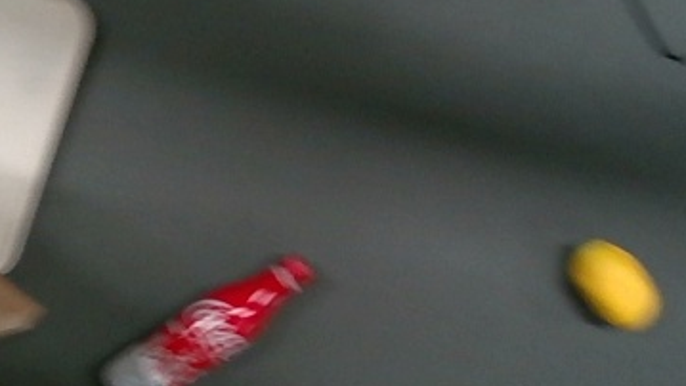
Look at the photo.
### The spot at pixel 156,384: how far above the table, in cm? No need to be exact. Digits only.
5

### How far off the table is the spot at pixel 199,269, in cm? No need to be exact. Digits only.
0

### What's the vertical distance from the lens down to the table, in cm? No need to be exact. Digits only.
68

